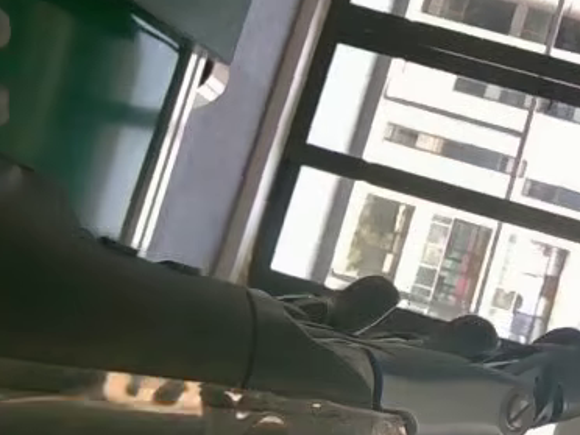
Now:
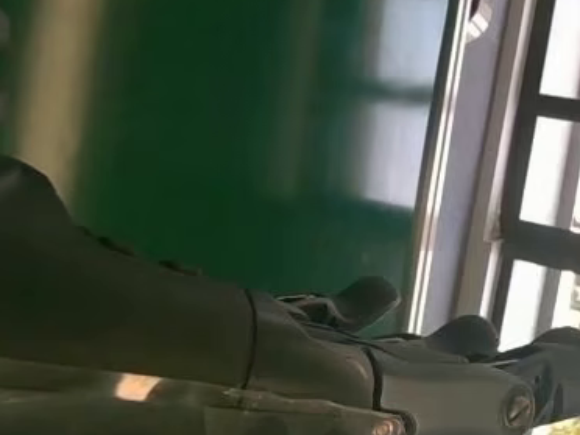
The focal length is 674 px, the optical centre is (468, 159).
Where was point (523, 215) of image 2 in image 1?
[274, 265]
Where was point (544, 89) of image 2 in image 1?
[312, 140]
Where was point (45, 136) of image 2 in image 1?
out of view
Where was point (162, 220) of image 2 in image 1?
out of view
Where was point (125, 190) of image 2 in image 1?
out of view
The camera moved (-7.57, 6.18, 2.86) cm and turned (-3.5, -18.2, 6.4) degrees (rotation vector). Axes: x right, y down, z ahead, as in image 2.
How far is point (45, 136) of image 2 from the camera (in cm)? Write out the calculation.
Same point in image 1: out of view, so can't triangulate
Depth by eye: about 37.8 cm
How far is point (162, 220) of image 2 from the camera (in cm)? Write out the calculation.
Same point in image 1: out of view, so can't triangulate
Depth by eye: about 46.8 cm
